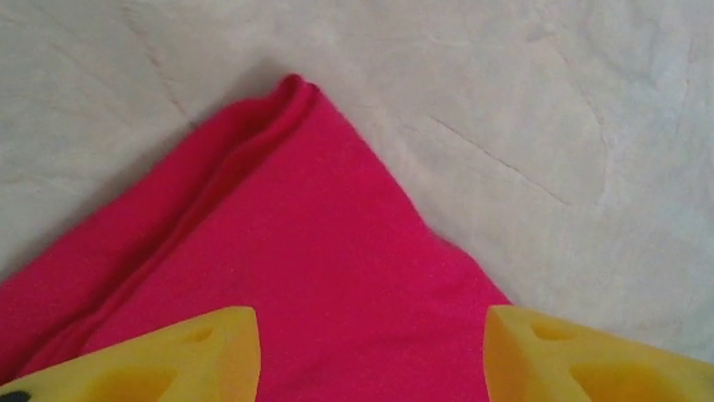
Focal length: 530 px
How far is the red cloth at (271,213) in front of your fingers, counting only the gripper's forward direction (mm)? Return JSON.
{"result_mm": 62}
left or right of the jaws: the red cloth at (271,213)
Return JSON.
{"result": "left"}
